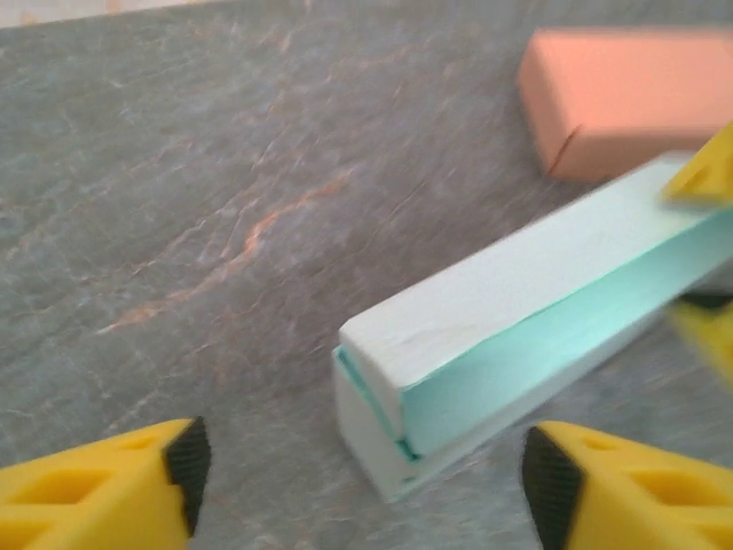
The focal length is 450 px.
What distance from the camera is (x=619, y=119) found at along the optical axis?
277 millimetres

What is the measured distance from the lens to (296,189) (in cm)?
29.7

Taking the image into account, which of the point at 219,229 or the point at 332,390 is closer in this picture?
the point at 332,390

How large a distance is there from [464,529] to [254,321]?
0.14 meters

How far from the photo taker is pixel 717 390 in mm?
233

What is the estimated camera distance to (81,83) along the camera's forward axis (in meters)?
0.35

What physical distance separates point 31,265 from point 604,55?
39.5 centimetres

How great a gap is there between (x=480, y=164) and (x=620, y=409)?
175 mm

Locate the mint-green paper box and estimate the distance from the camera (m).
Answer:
[515,287], 0.127 m

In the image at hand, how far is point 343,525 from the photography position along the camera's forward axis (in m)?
0.20

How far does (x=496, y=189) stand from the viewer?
301 millimetres

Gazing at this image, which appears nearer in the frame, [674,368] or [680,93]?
[674,368]

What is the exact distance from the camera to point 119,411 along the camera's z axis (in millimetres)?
221

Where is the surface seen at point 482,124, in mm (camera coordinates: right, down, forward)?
(90, -112, 333)

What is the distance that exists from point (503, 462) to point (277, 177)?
217mm

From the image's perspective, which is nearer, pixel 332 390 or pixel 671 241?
pixel 671 241

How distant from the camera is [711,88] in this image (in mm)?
294

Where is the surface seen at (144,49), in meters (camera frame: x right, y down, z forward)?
(-0.180, -0.188, 0.372)
